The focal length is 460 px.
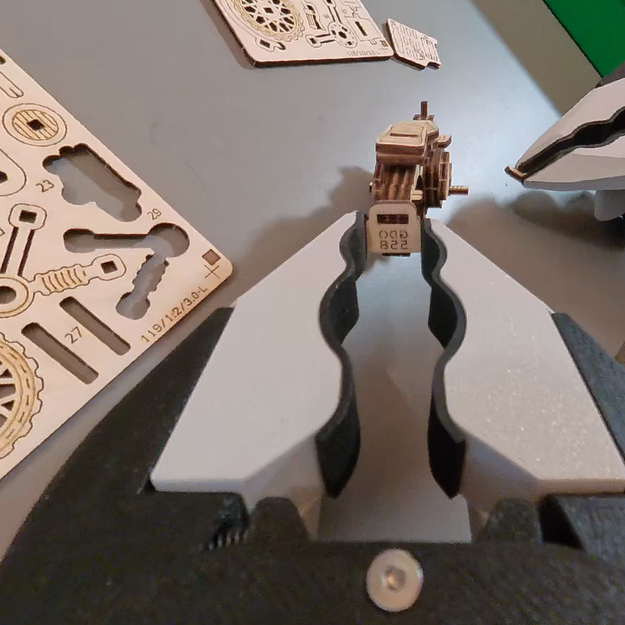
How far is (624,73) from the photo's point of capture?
20.4cm

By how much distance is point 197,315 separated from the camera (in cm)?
14.9

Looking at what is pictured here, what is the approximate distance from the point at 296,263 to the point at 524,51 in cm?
32.8

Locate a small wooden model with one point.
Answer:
(408,174)

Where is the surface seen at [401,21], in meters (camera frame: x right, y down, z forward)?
(0.053, -0.173, 0.255)

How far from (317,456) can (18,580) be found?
0.036 m

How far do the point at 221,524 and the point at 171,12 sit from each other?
190 millimetres

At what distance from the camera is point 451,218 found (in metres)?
0.214

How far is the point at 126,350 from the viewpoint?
13.8 centimetres

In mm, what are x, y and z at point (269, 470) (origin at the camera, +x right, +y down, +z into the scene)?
(-5, 21, 70)

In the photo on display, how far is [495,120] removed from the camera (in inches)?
10.41

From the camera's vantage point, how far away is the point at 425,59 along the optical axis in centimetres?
24.7

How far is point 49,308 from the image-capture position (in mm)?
132

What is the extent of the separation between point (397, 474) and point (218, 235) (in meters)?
0.099

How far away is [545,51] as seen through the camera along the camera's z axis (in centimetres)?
33.8
